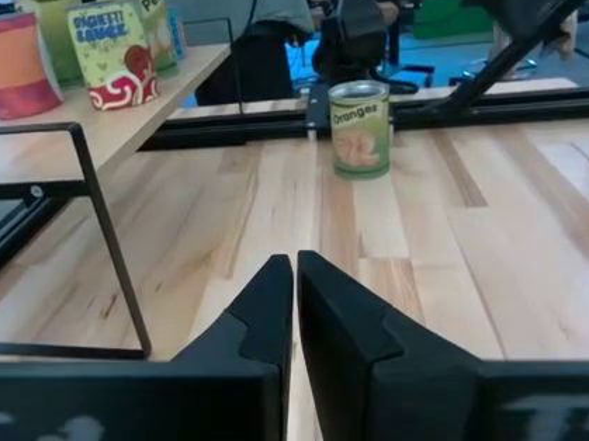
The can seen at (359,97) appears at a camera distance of 50.3 centimeters.
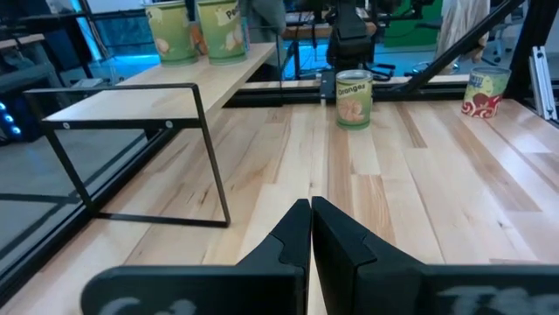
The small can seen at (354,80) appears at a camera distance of 50.0 centimeters.
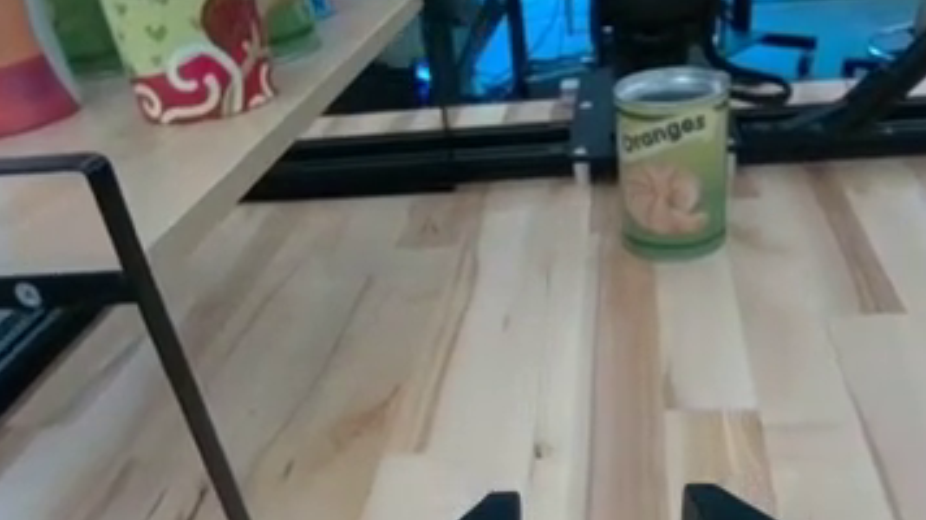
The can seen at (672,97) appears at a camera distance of 48.1 centimeters.
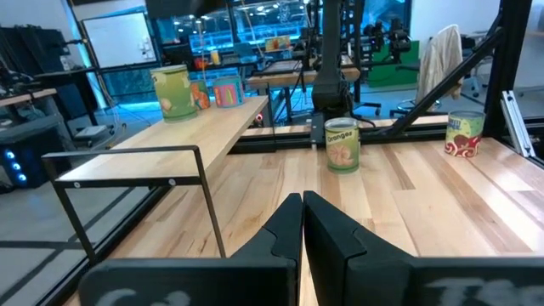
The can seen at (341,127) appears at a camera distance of 54.2 centimeters.
